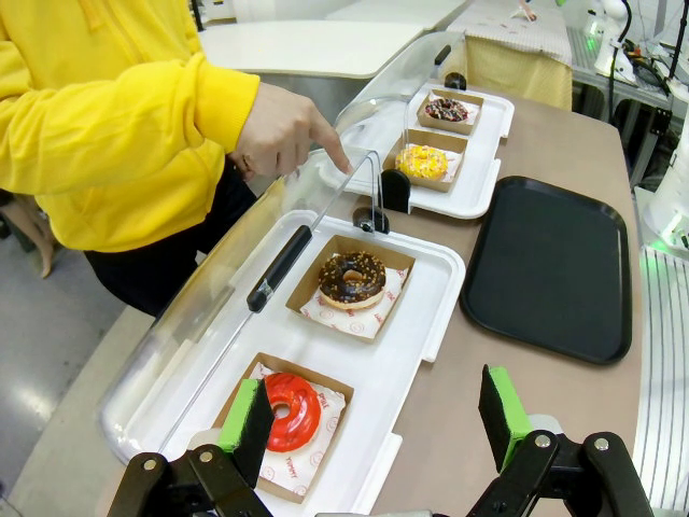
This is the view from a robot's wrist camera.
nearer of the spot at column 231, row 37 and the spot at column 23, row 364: the spot at column 231, row 37
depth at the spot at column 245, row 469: 10.3cm
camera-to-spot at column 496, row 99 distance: 80.8cm
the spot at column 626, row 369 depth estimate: 43.2cm
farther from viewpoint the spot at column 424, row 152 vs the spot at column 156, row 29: the spot at column 424, row 152
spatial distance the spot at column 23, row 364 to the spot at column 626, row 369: 231.2cm
